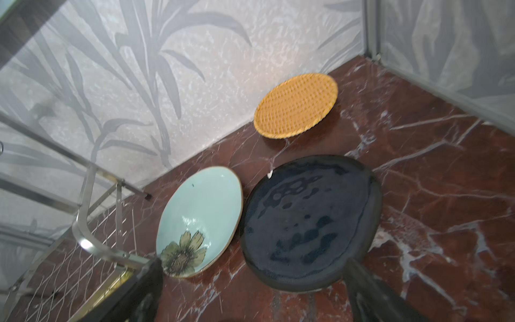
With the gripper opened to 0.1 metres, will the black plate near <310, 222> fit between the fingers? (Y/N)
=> N
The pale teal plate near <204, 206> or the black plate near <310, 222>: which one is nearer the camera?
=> black plate
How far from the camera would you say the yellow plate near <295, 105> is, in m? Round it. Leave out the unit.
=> 0.39
